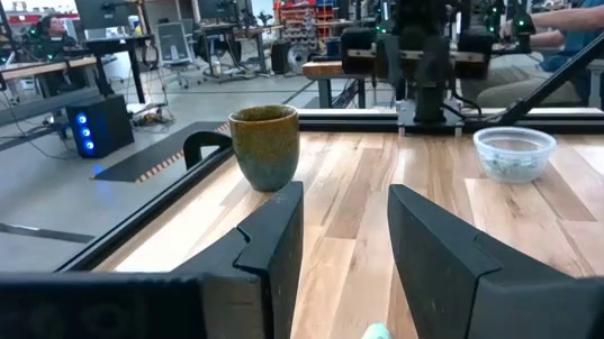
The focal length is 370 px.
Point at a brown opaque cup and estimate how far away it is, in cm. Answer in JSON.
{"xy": [263, 125], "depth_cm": 49.9}
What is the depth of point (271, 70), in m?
5.56
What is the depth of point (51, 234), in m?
2.20
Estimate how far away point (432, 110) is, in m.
0.73
